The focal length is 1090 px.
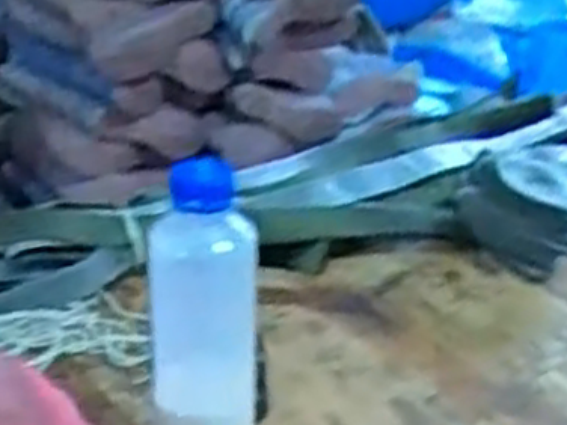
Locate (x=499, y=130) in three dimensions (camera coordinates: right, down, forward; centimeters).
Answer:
(21.9, -8.3, 110.4)

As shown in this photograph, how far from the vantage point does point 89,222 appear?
783mm

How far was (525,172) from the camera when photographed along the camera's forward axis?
0.87 meters

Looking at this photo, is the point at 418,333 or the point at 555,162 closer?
the point at 418,333

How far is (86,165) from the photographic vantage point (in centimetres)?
201.3

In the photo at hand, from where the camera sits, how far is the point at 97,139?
6.441 feet

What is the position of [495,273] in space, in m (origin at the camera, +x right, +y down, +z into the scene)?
(0.164, 0.047, 0.846)

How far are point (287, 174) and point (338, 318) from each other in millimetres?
147

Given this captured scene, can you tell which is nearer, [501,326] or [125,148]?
[501,326]

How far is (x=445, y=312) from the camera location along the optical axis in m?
0.79

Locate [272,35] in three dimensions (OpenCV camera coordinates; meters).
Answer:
(-0.022, -0.338, 2.078)

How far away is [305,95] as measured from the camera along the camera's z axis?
2.24 meters

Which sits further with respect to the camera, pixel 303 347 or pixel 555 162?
pixel 555 162

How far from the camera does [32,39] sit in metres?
2.08

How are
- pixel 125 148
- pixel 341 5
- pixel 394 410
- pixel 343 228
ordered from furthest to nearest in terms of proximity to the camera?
1. pixel 341 5
2. pixel 125 148
3. pixel 343 228
4. pixel 394 410

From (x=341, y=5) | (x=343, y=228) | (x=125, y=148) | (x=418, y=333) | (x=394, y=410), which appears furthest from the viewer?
(x=341, y=5)

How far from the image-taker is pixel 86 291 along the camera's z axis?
0.77m

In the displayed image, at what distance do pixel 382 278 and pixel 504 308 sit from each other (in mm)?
94

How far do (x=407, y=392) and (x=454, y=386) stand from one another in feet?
0.11

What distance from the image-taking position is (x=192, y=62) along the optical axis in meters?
1.99

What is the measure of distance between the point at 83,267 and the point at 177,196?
0.22m

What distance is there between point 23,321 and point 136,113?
4.097 feet

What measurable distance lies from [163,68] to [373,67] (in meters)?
0.63
